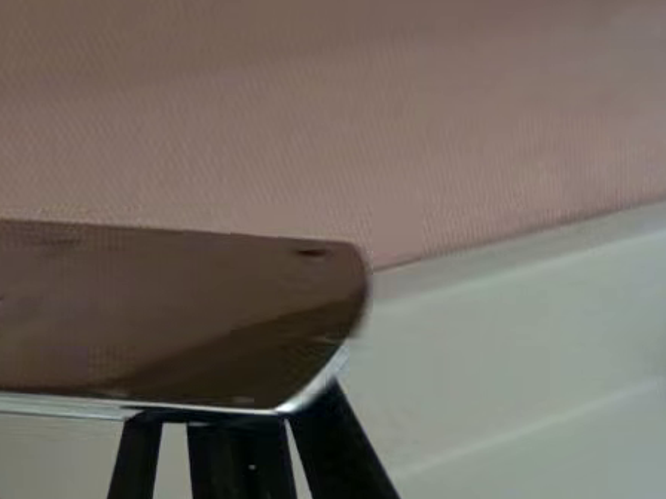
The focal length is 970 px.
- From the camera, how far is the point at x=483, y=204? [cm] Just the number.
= 29.8
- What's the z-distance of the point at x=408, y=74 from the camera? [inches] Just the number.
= 10.0
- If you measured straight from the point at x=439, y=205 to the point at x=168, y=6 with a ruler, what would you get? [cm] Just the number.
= 11.0
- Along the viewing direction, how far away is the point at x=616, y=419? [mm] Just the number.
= 365
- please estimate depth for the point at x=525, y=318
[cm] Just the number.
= 31.6
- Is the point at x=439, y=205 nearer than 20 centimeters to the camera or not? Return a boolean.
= false
